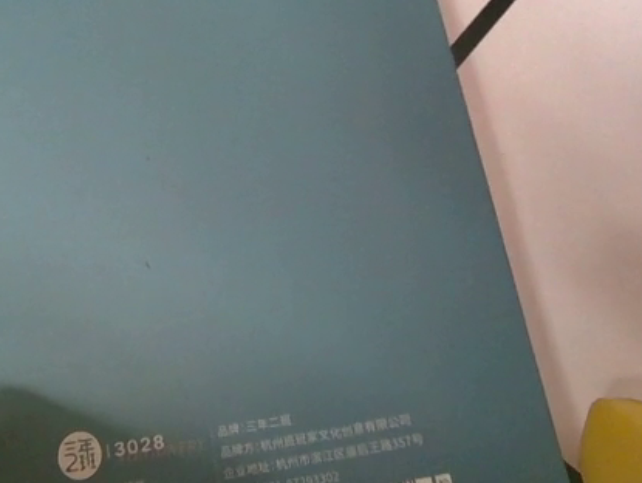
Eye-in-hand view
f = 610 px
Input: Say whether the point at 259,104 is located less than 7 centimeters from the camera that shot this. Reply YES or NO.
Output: NO
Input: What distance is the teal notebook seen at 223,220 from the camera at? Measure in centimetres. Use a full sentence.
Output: From the look of it, the teal notebook seen at 223,220 is 10.5 centimeters from the camera.
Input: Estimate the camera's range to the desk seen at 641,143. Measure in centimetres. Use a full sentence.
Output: Measured from the camera, the desk seen at 641,143 is 11.7 centimeters away.
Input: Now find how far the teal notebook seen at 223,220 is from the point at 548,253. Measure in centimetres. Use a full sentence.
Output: The 3D distance between the point at 548,253 and the teal notebook seen at 223,220 comes to 5.8 centimeters.
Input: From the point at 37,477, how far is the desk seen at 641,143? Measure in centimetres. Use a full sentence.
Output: In the real scene, the point at 37,477 and the desk seen at 641,143 are separated by 12.0 centimeters, point to point.
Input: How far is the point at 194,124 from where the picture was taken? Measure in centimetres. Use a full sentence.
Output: Looking through the camera, the point at 194,124 is about 10.7 centimeters away.
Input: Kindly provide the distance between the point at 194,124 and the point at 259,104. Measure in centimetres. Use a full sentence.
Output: A straight line from the point at 194,124 to the point at 259,104 would be 1.2 centimeters long.
